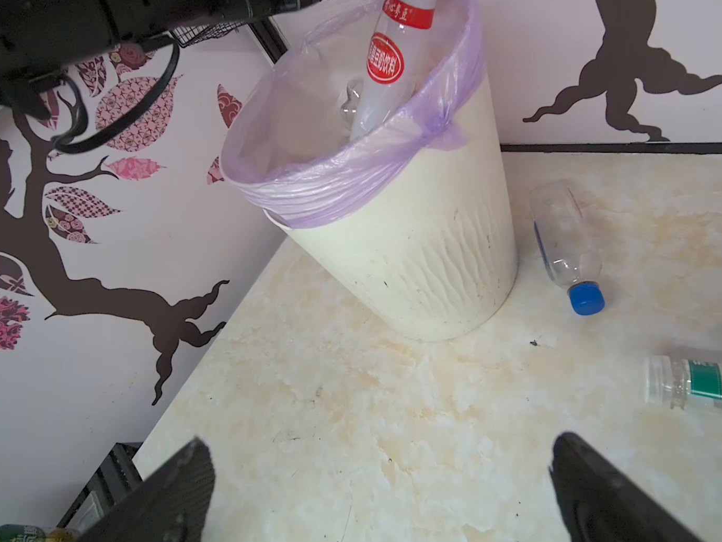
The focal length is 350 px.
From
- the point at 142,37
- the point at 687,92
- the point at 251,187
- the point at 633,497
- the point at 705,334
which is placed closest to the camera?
the point at 633,497

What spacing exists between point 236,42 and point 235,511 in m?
0.735

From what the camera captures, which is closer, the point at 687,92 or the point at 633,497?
the point at 633,497

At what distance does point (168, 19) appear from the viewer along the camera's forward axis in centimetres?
18.3

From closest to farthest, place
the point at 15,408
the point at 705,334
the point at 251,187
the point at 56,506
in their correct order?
the point at 251,187 → the point at 705,334 → the point at 15,408 → the point at 56,506

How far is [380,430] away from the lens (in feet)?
1.426

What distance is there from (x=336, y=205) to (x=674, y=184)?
43.1 cm

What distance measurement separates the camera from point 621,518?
0.068 m

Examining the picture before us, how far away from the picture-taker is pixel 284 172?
0.246 meters

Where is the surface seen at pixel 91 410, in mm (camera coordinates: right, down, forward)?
(-461, 224, 642)

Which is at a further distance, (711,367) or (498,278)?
(498,278)

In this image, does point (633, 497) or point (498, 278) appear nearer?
point (633, 497)

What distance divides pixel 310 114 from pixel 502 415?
39.8cm

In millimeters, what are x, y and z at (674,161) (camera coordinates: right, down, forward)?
(399, -130, 418)

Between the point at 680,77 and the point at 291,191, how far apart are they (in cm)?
49.9

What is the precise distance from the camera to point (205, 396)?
626 millimetres

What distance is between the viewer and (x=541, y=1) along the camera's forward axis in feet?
1.386

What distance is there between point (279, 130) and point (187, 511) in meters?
0.384

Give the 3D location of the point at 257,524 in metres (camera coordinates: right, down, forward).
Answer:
(-0.126, 0.291, 0.455)

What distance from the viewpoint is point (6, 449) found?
1.882 feet

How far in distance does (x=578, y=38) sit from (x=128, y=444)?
95.9 centimetres

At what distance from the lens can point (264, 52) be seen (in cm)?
71.3

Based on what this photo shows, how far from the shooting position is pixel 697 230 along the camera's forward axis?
1.198ft
